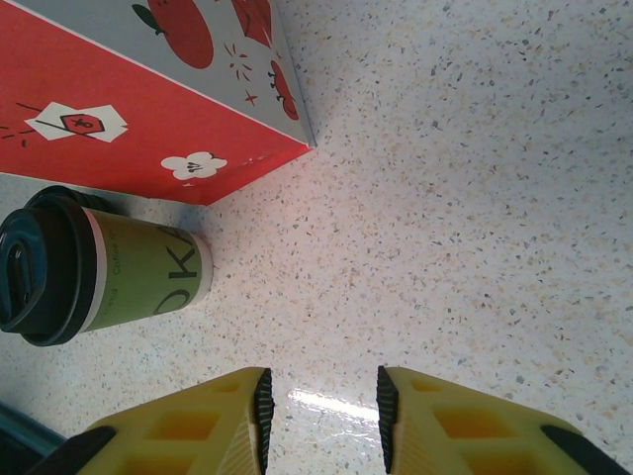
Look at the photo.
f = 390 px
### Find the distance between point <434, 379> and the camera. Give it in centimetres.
8.1 cm from the camera.

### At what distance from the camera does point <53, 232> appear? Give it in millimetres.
Point <53, 232> sits about 207 mm away.

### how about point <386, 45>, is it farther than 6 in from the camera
Yes.

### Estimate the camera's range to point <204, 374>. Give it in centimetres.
Looks like 30.6 cm.

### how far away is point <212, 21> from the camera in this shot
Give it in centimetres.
That's 19.5 cm.

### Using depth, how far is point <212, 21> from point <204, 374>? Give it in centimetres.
They're about 24.7 cm apart.

